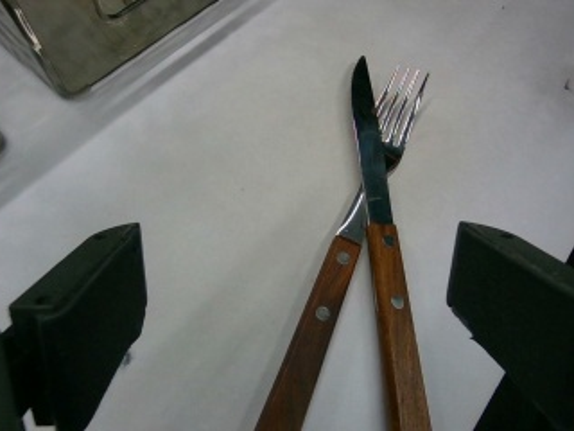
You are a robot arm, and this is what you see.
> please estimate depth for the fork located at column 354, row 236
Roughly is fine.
Around 19 centimetres.
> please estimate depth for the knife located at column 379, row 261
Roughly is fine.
Around 18 centimetres.
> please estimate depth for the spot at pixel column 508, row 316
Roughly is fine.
Around 8 centimetres.
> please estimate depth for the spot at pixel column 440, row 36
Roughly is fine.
Around 26 centimetres.
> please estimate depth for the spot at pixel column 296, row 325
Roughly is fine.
Around 17 centimetres.
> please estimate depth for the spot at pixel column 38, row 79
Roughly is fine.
Around 21 centimetres.
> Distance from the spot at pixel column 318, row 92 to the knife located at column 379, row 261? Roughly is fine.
approx 11 centimetres
